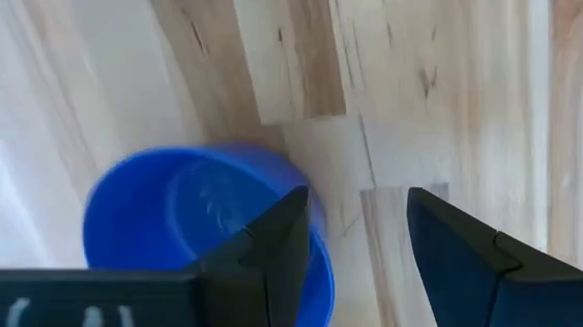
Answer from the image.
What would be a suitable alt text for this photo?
A robot gripper's dark fingers hover over a round blue container on a wooden surface.
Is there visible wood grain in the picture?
Yes, there is.
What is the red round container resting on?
The round container is actually blue, and it rests on a wooden surface.
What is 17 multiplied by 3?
51
Moving forward 50 mm along where it's aimed, does the hand stay short of the bowl seen at (197, 220)?
yep
